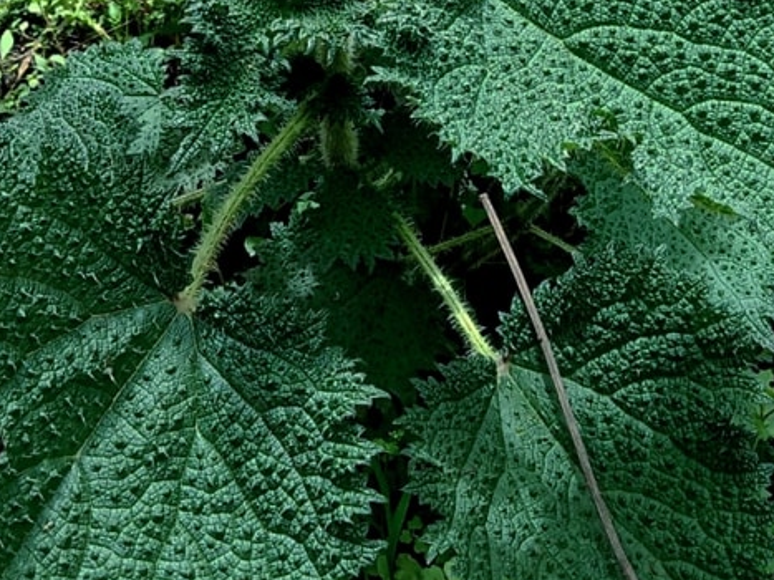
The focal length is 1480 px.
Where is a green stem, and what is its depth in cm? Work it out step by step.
Position in the image: (237, 207)
Endpoints: (176, 305), (302, 106)
Size in the image = sqrt((302 - 176)**2 + (305 - 106)**2) = 236 px
True size ~ 11.0 cm
Depth = focal length * true size / size in the image = 1480 * 11.0 / 236 = 69.0 cm
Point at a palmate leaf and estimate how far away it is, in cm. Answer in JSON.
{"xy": [101, 444], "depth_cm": 63.8}
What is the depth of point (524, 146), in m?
0.596
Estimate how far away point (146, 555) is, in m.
0.619
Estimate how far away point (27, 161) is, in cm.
66.4
